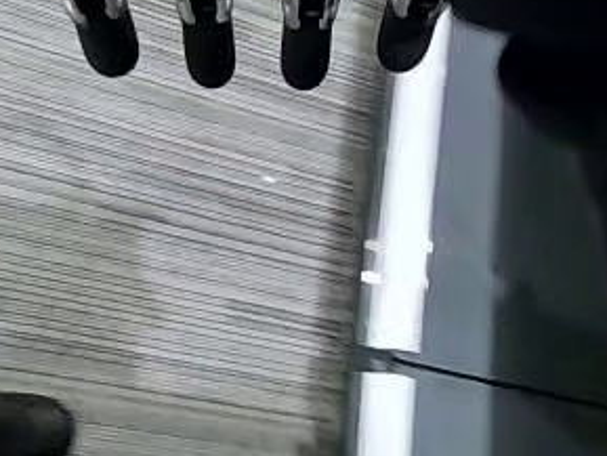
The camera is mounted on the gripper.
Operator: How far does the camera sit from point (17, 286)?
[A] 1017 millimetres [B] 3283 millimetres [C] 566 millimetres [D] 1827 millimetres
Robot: [C]
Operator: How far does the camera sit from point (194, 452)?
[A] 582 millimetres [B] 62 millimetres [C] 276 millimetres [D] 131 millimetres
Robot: [A]
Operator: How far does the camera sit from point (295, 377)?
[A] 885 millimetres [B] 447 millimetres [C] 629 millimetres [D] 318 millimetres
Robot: [C]
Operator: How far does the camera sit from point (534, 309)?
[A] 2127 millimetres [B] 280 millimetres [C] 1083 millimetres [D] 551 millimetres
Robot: [D]
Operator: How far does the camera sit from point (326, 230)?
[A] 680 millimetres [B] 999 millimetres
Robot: [A]
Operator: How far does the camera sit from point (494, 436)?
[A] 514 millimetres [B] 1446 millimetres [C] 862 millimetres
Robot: [A]
